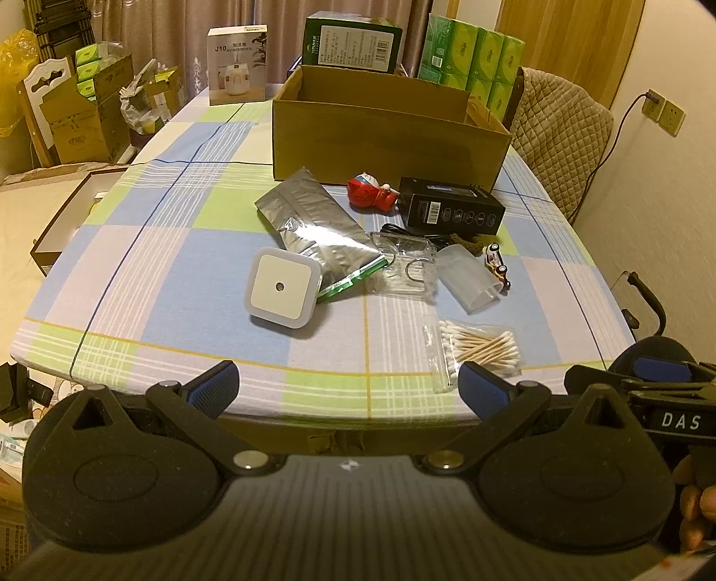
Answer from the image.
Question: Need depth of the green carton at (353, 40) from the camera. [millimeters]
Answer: 557 millimeters from the camera.

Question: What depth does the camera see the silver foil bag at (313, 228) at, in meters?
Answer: I'd estimate 0.341 meters.

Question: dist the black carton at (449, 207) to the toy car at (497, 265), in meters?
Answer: About 0.091 meters.

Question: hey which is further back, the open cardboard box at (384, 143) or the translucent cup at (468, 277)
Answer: My answer is the open cardboard box.

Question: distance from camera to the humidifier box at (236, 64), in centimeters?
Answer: I'd estimate 59.0 centimeters.

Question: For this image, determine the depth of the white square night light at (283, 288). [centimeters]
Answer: Somewhere near 29.0 centimeters.

